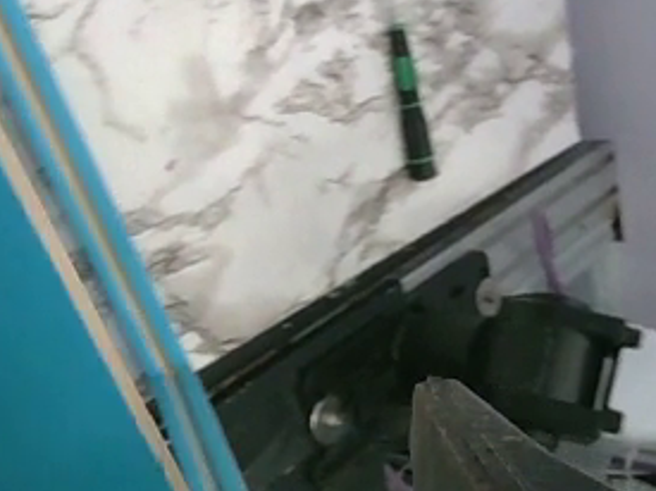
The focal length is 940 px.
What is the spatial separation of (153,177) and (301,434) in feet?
0.60

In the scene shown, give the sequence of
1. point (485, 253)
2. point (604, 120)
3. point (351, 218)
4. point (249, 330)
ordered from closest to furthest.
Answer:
1. point (249, 330)
2. point (351, 218)
3. point (485, 253)
4. point (604, 120)

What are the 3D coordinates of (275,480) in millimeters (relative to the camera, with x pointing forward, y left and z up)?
(528, 30, -134)

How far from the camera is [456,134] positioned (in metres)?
0.65

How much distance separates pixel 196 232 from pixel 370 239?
142 mm

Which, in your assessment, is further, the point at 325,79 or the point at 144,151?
the point at 325,79

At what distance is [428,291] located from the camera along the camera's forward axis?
0.63 meters

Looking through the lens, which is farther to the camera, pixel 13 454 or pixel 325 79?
pixel 325 79

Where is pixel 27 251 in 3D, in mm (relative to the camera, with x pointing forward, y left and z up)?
(74, 24, 0)

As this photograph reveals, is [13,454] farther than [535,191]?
No

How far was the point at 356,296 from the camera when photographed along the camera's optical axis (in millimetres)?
574

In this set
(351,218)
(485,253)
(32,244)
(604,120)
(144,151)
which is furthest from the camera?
(604,120)

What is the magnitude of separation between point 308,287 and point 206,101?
0.13 m

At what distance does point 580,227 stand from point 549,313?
0.949ft

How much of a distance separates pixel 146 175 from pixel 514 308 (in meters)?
0.22

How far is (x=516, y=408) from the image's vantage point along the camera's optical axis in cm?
50.9

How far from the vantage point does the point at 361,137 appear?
570 millimetres

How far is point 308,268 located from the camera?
1.783 feet

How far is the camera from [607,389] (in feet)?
1.63

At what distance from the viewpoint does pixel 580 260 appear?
0.79 metres

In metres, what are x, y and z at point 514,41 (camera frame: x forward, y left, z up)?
(0.692, -0.135, 0.148)

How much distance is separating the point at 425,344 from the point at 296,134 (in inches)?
6.08

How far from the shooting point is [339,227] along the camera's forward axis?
0.56 m
